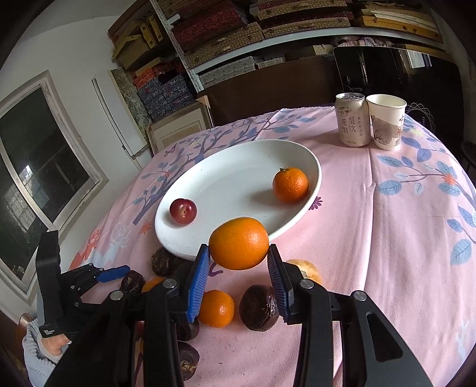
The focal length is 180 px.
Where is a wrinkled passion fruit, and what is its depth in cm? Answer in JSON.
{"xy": [258, 307], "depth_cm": 13.1}
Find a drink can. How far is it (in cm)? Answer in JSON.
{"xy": [351, 105], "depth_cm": 22.5}
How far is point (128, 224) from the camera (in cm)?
37.2
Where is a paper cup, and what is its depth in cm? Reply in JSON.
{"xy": [384, 121], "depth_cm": 19.7}
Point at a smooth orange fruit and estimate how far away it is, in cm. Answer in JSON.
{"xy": [238, 243], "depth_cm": 10.9}
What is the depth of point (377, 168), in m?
0.211
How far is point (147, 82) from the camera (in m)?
1.178
